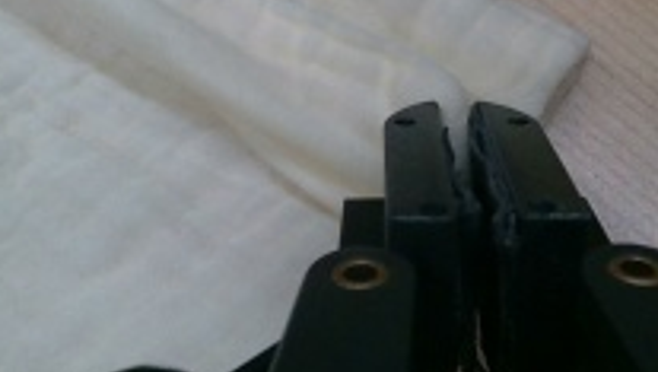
Q1. Report the point-to-point distance between point x=449, y=77 and point x=646, y=313. Measure in centimeters.
A1. 5.6 cm

Q2. In this picture, how far from the camera is point x=77, y=294 in centimeters?
A2. 11.6 cm

Q3. Verify: point x=627, y=52 has smaller depth from the camera than point x=646, y=313.
A3. no

Q4. Estimate the camera's range to point x=449, y=77. Measure in centimeters.
A4. 10.9 cm

Q5. Tell me: point x=519, y=325 or point x=157, y=341, which is nearer the camera?
A5. point x=519, y=325

Q6. distance from camera to point x=379, y=230 in centimeters?
A6. 8.3 cm

